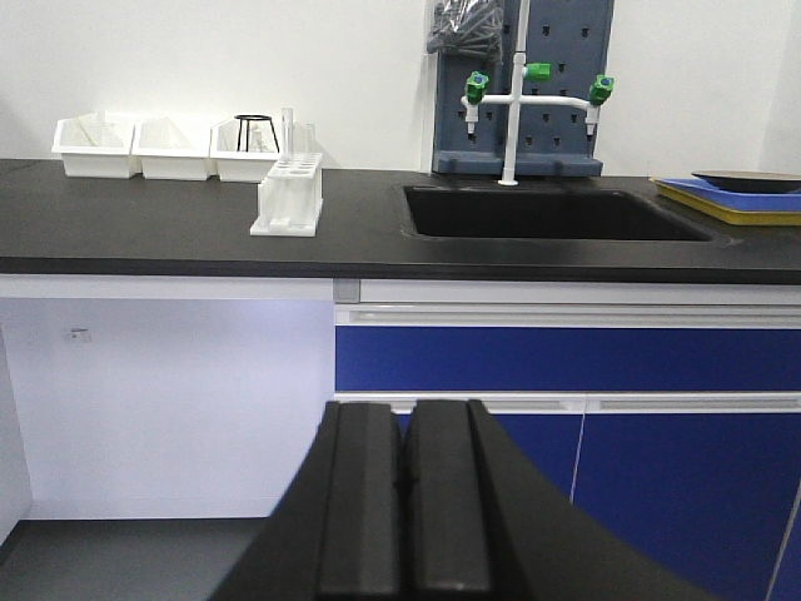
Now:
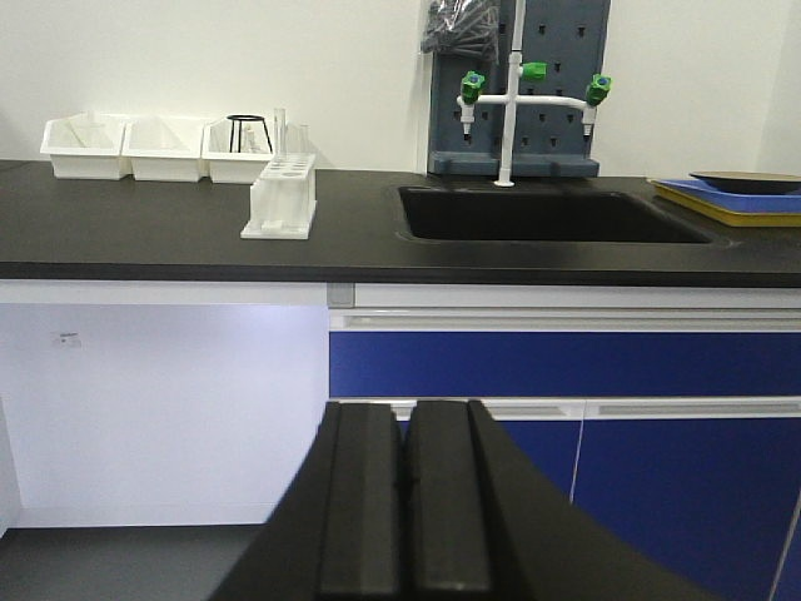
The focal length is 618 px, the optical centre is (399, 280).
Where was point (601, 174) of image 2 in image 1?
[604, 174]
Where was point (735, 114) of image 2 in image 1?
[738, 114]
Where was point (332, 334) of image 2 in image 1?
[338, 329]
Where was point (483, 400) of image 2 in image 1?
[486, 396]
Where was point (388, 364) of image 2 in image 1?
[393, 359]
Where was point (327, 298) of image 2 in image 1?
[333, 293]
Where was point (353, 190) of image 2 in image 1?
[359, 189]
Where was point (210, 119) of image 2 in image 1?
[219, 119]
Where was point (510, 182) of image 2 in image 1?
[513, 181]
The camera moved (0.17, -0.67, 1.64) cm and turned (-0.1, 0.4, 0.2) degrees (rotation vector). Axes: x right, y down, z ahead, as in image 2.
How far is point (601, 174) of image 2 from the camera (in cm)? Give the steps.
Same point in image 1: (604, 174)
Lens distortion: small
Without the rotation = (604, 174) rotated by (0.1, -0.4, -0.2) degrees = (599, 172)
Disparity in x = 599 - 601 = -2 px, too small to triangulate
Depth ≈ 158.4 cm
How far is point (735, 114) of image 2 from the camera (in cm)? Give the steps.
Same point in image 1: (738, 114)
Lens distortion: small
Without the rotation = (738, 114) rotated by (0.1, -0.4, -0.2) degrees = (732, 112)
Disparity in x = 732 - 735 = -3 px, too small to triangulate
Depth ≈ 156.0 cm
